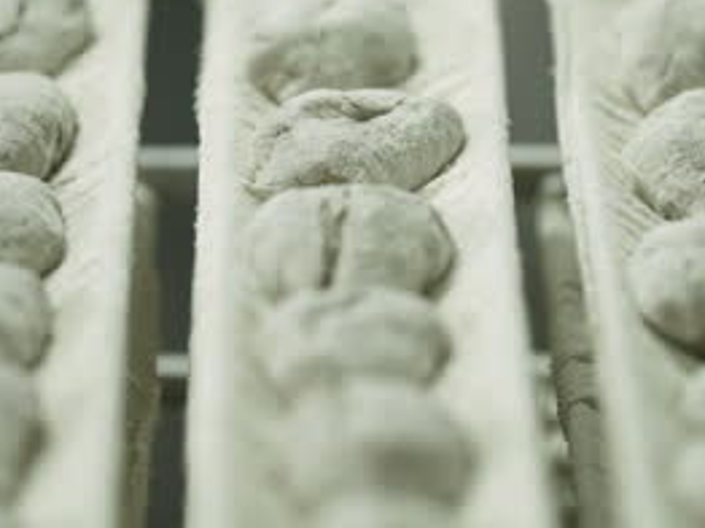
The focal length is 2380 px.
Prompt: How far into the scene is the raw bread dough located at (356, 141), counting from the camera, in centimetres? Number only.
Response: 117.2

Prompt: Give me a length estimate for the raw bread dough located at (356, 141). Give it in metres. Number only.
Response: 0.103

